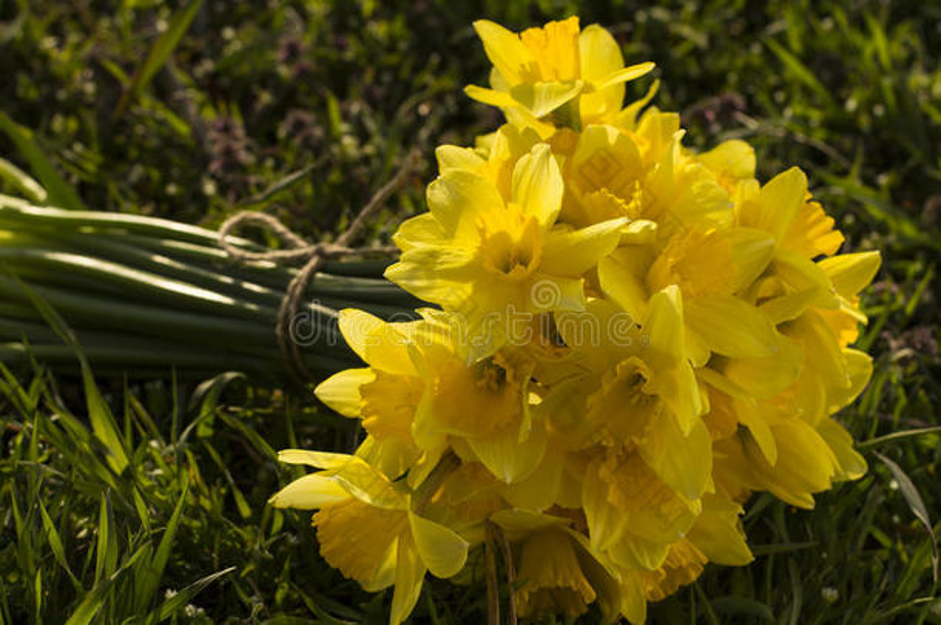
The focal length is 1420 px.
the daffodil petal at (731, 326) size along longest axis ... 0.035 m
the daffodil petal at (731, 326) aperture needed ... 0.020 m
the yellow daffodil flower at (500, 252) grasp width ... 0.085 m
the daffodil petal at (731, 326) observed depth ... 0.498 m
